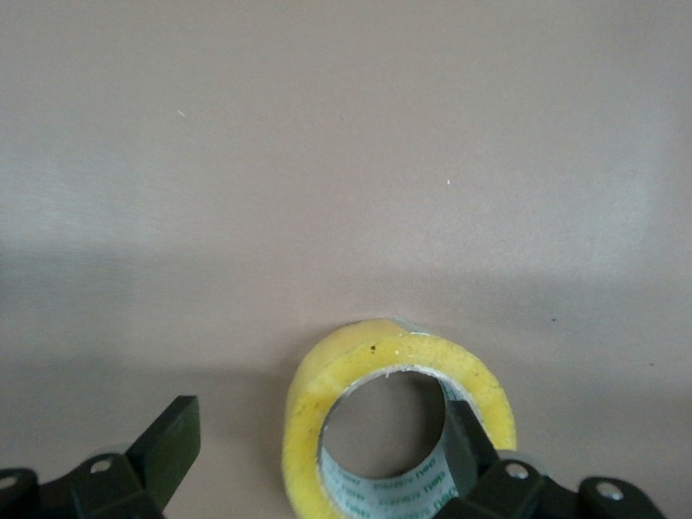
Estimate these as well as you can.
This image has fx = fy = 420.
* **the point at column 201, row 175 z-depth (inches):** 8.8
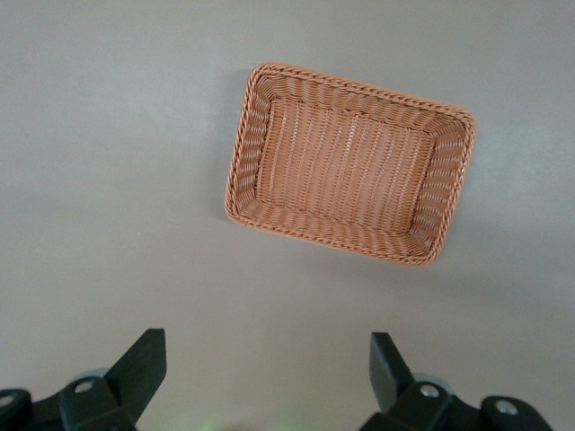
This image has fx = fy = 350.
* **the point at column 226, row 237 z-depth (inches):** 24.1
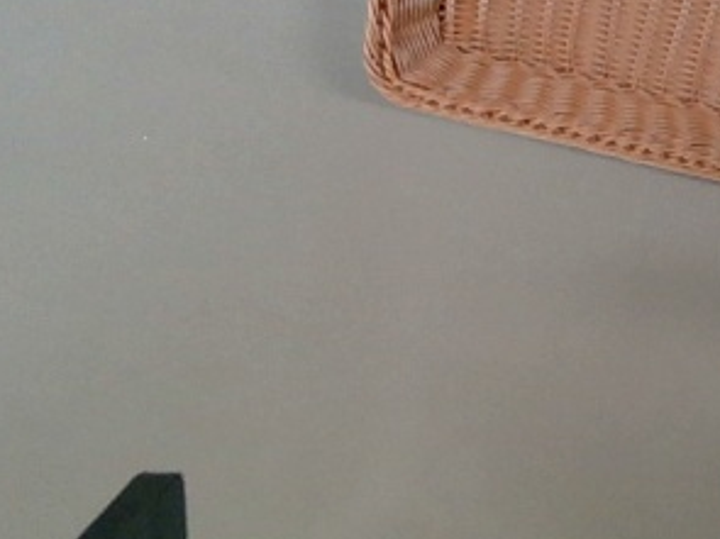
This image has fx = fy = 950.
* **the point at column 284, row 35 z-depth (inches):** 25.2
